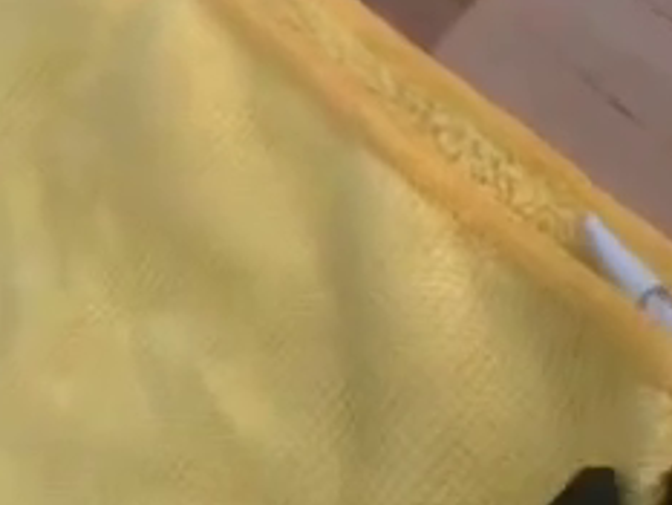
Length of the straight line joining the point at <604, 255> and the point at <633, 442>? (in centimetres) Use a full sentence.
Taking depth into account, the point at <604, 255> and the point at <633, 442> are 2.7 centimetres apart.
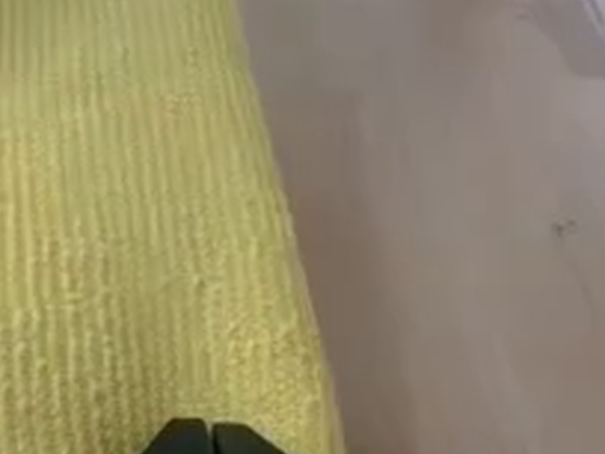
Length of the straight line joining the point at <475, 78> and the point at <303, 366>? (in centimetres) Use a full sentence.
Taking depth into account, the point at <475, 78> and the point at <303, 366> are 8.3 centimetres apart.
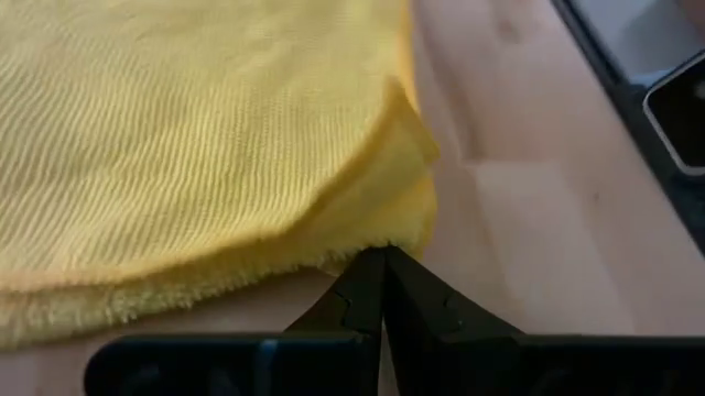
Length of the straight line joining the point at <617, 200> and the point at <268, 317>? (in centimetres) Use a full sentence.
Taking depth into account, the point at <617, 200> and the point at <268, 317> are 14.3 centimetres apart.
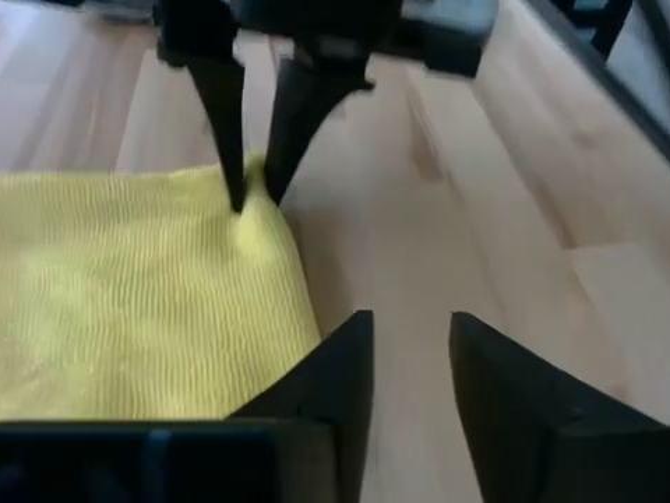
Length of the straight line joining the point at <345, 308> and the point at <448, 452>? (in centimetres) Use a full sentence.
Taking depth into account, the point at <345, 308> and the point at <448, 452> are 7.1 centimetres apart.
